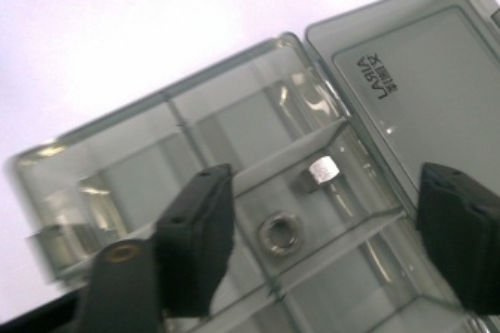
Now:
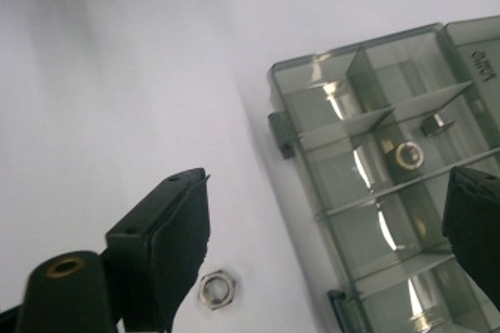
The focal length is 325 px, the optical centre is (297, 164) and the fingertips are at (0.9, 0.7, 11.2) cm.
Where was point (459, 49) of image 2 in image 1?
[335, 61]
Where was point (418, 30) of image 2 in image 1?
[258, 49]
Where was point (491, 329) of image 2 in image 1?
out of view
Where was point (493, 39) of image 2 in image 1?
[388, 32]
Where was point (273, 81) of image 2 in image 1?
[19, 181]
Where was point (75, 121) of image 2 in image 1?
out of view
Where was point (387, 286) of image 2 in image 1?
out of view
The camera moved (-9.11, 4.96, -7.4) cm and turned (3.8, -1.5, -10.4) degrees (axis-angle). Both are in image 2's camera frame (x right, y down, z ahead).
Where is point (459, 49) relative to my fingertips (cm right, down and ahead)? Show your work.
Same point in image 1: (335, 61)
Lens distortion: small
With the camera's turn undone = (335, 61) rotated by (-3.8, 1.5, 10.4) degrees = (359, 93)
Parallax in x = 359 - 459 = -100 px
Pixels from centre = 359 - 297 = 62 px
Depth = (focal length · move right - pixels from centre · move ahead) / parallax = (325 · (-9.11) - 62 · (-7.4)) / (-100) = (-2960.75 - (-458.8)) / (-100) = -2501.95 / (-100) = 25.0 cm
Right of the camera ≈ 12.6 cm
Down from the camera ≈ -9.0 cm
Offset = (right, down, depth) - fingertips = (12.6, -9.0, 25.0) - (0.9, 0.7, 11.2) = (11.7, -9.7, 13.8) cm
If I closed now, would that point be between the fingertips? no
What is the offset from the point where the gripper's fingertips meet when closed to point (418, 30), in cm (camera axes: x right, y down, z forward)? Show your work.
Same point in image 1: (258, 49)
Lens distortion: small
With the camera's turn undone = (258, 49) rotated by (-3.8, 1.5, 10.4) degrees = (286, 69)
Parallax in x = 286 - 418 = -132 px
Pixels from centre = 286 - 297 = -11 px
Depth = (focal length · move right - pixels from centre · move ahead) / parallax = (325 · (-9.11) - (-11) · (-7.4)) / (-132) = (-2960.75 - 81.4) / (-132) = -3042.15 / (-132) = 23.0 cm
Right of the camera ≈ 8.7 cm
Down from the camera ≈ -9.6 cm
Offset = (right, down, depth) - fingertips = (8.7, -9.6, 23.0) - (0.9, 0.7, 11.2) = (7.8, -10.3, 11.8) cm
If I closed now, would that point be between the fingertips? no
